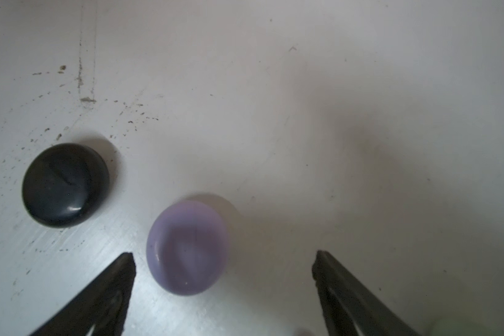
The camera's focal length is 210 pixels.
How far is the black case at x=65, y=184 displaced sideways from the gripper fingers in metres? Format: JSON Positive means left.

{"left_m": 0.093}

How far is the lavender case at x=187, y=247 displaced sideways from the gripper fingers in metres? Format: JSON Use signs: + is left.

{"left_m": 0.020}

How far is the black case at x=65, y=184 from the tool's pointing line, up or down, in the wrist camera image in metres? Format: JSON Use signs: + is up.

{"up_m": 0.013}

